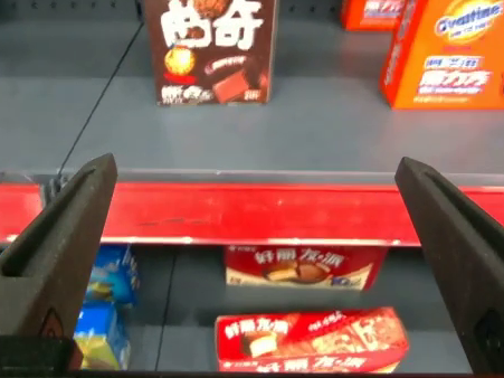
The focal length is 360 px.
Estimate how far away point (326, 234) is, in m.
0.246
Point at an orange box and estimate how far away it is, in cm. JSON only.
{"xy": [492, 49], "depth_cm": 26.9}
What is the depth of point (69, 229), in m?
0.089
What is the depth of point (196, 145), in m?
0.265
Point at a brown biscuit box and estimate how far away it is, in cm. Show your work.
Location: (210, 15)
Opposite edges: (151, 41), (273, 41)
Size in pixels = 273 - 151 = 122 px
True size ≈ 9.1 cm
Depth = focal length × true size / size in pixels = 360 × 9.1 / 122 = 26.9 cm
